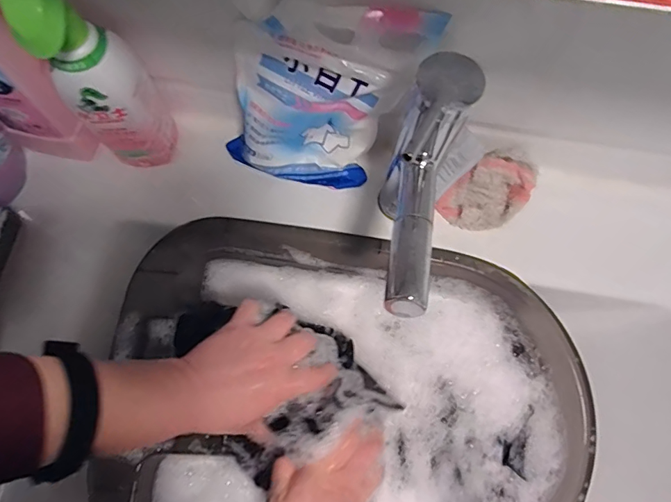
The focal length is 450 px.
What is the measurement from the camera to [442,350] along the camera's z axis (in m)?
0.50

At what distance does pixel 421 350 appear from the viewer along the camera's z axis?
1.652ft

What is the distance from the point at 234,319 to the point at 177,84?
0.830ft

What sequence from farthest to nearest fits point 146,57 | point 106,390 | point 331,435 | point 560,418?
point 560,418, point 146,57, point 331,435, point 106,390

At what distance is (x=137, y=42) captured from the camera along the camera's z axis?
1.373 feet

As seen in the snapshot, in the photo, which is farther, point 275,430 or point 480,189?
point 480,189

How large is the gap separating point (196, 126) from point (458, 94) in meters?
0.30

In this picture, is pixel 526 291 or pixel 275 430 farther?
pixel 526 291

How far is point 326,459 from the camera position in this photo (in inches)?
15.06

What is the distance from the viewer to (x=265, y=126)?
435 millimetres

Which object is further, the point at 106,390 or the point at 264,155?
the point at 264,155

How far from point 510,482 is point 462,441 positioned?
0.216 ft

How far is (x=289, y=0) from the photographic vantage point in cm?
33.1

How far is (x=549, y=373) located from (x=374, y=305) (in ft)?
0.65

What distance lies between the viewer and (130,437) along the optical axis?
315 mm

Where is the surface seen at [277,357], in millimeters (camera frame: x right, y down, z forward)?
(-51, 94, 398)

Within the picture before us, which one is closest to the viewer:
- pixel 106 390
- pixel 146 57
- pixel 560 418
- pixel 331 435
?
pixel 106 390

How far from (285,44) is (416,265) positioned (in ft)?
0.69

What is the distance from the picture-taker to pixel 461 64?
12.44 inches

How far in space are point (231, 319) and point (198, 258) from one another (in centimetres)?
10.8

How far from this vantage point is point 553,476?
17.94 inches

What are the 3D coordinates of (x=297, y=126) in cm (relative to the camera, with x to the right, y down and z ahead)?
(-3.7, -12.1, 43.7)

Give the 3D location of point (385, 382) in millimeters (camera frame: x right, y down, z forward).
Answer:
(54, 141, 485)
